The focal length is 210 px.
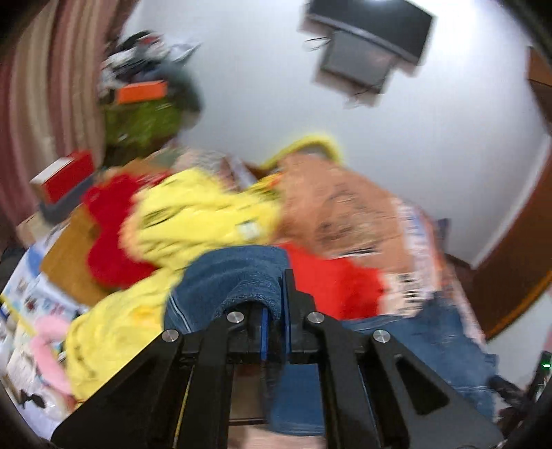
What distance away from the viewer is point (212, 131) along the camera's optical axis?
1.34 metres

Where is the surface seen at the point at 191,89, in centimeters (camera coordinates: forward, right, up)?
(104.9, -52.2, 83.3)

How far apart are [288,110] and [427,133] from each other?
94.5 cm

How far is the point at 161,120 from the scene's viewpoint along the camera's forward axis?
41.59 inches

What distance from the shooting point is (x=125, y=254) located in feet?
0.96

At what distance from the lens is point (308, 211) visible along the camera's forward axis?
1.567 feet

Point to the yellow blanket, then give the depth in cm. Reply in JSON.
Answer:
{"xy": [193, 218], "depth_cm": 34.3}

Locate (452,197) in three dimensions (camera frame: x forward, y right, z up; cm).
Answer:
(124.5, 139.5, 21.4)

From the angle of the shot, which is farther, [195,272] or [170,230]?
[170,230]

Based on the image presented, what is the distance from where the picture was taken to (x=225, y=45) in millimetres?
957

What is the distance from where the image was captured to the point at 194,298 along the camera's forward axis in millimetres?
129

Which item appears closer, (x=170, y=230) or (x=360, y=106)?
(x=170, y=230)

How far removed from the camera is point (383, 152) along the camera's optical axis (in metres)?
1.21

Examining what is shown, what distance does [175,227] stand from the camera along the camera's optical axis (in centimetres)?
32.2

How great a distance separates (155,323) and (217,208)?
23.8cm

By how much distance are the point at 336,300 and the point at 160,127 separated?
4.353 ft

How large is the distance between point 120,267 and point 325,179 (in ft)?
1.71

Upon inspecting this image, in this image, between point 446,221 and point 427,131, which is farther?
point 446,221
